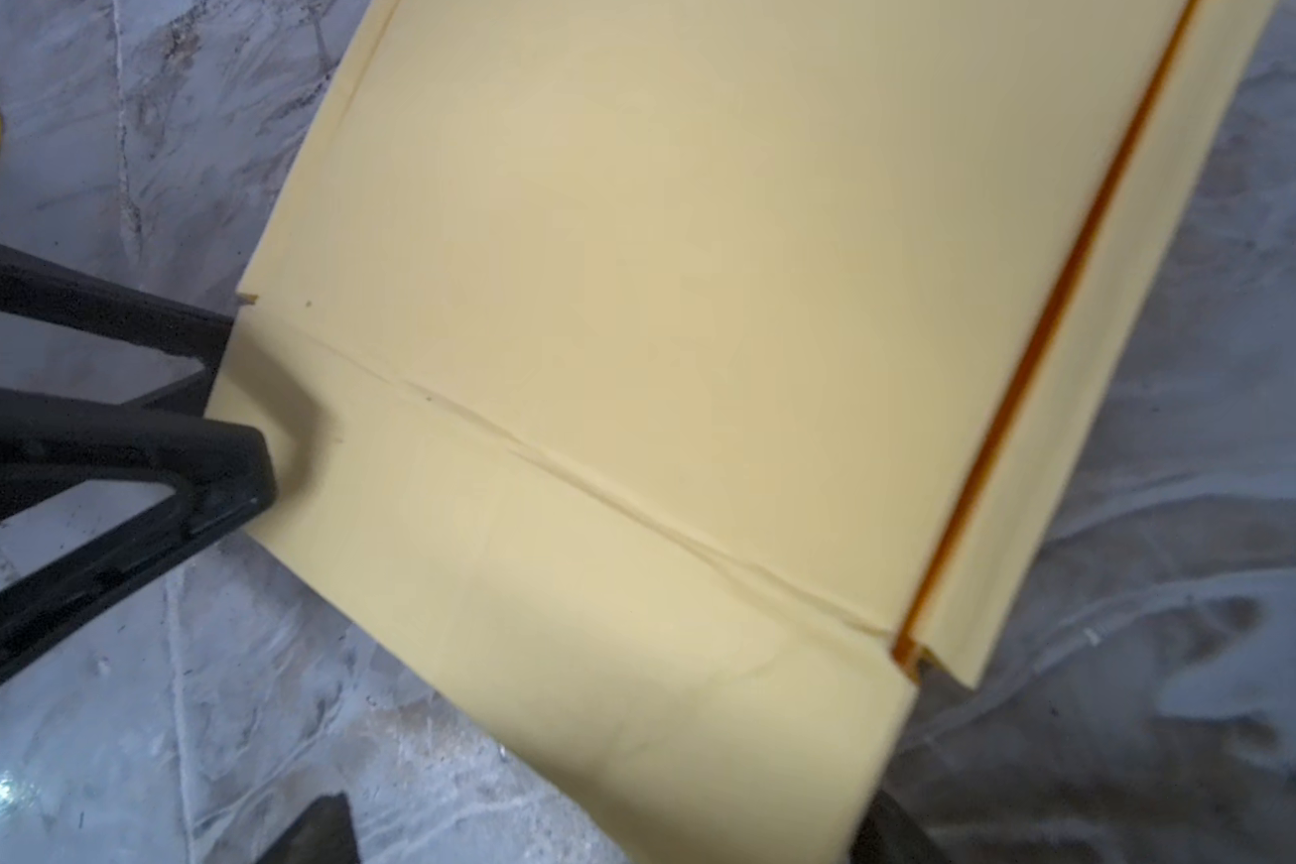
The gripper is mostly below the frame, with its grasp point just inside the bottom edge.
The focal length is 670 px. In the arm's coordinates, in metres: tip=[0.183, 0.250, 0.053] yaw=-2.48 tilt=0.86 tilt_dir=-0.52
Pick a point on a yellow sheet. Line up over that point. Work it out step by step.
Yellow sheet: at (699, 185)
Spot straight below the gripper: (599, 826)
Offset right in the picture ≈ 0.021 m
Offset up in the picture ≈ 0.092 m
Picture right, in the arm's axes = (cos(yaw), sin(yaw)) = (cos(-2.48), sin(-2.48)) = (-0.789, -0.614)
Picture up, in the arm's axes = (-sin(yaw), cos(yaw)) = (0.614, -0.789)
Move = offset right × picture right + offset up × picture up = 0.021 × (-0.789, -0.614) + 0.092 × (0.614, -0.789) = (0.040, -0.085) m
Goal = tip + move = (0.183, 0.250) + (0.040, -0.085) = (0.223, 0.165) m
Distance to move = √(0.040² + (-0.085)²) = 0.094 m
Lined up before the move (within 0.02 m)? 0.094 ≥ 0.02, so no
